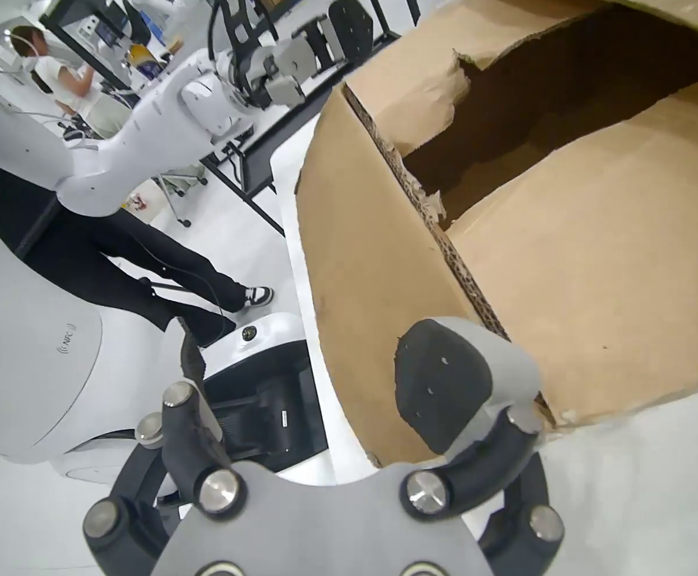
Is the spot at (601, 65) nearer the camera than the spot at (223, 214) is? yep
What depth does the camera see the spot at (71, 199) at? It's 43.7 centimetres away.
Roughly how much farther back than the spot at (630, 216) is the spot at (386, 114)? Something like 9.7 centimetres.
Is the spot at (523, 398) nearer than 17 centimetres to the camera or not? yep
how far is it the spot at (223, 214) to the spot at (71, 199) It comes to 138.9 centimetres.
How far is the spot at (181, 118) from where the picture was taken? It's roughly 37.1 centimetres from the lens.
